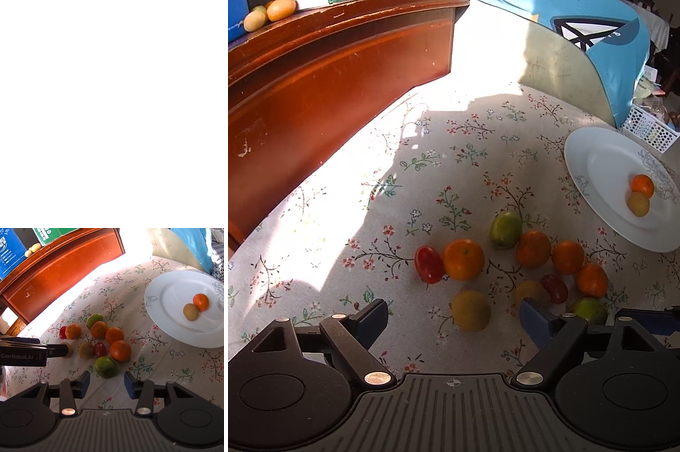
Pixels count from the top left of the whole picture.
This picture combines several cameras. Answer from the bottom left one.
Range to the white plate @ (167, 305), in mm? 217
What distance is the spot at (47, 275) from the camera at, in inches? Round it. 12
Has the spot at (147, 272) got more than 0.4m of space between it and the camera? No
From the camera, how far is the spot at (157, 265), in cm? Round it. 30
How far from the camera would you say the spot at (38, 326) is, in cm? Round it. 32
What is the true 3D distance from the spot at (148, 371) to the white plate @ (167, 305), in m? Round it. 0.13
